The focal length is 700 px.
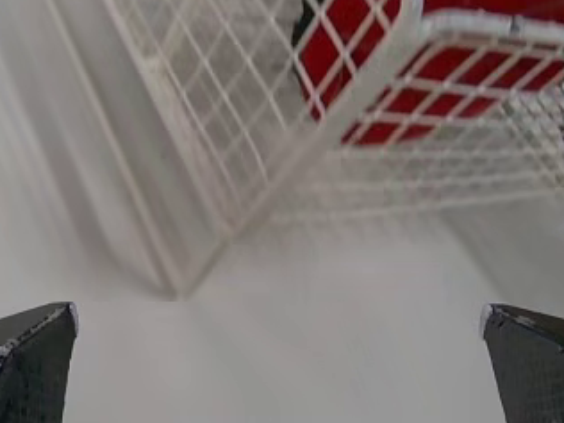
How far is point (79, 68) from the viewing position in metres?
0.246

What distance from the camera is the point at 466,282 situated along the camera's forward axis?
0.282 m

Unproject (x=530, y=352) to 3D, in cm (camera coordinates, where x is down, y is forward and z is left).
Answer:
(1.7, 8.8, -3.0)

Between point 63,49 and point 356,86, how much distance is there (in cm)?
13.7

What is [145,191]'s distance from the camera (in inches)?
8.91

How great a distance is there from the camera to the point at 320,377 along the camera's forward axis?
21.6 centimetres

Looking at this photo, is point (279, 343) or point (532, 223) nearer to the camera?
point (279, 343)

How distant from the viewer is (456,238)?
0.298 metres

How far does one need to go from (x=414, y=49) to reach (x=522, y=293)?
18.2 centimetres

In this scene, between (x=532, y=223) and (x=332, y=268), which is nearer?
(x=332, y=268)

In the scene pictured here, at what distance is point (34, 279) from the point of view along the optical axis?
0.188 m

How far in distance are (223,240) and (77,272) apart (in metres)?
0.044

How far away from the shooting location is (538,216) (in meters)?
0.340

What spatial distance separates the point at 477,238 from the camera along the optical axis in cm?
30.5

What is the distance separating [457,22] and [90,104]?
137 millimetres

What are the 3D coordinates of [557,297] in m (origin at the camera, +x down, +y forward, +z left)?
(0.037, 0.308, -0.117)

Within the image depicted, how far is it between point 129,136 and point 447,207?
0.143m

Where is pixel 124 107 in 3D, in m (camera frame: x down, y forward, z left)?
(-0.036, 0.244, 0.055)

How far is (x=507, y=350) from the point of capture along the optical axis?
0.095 metres

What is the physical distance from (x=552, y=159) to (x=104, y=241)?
251mm
